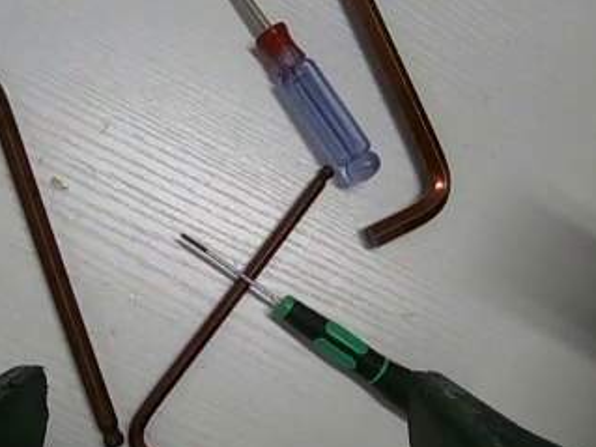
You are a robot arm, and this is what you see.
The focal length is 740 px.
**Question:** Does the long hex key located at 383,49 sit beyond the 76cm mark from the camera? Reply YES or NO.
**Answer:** NO

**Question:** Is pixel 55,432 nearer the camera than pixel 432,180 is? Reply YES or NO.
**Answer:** YES

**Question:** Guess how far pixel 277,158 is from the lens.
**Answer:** approx. 31.5cm

